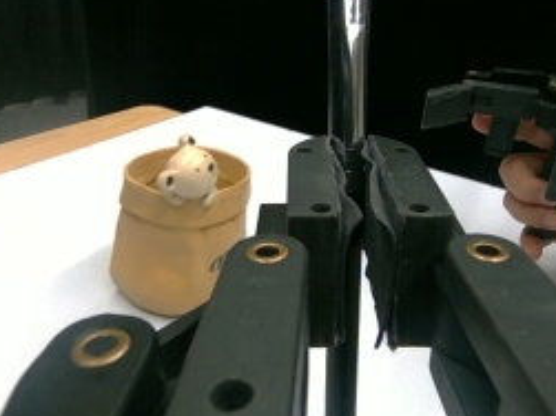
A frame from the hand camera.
distance from the pot at column 176, row 233 to the brush at column 346, row 56 - 19.1 cm.
distance from pixel column 320, row 313 to pixel column 129, row 403 - 4.2 cm.
distance from pixel column 368, row 401 to pixel column 211, row 43 - 109.1 cm.
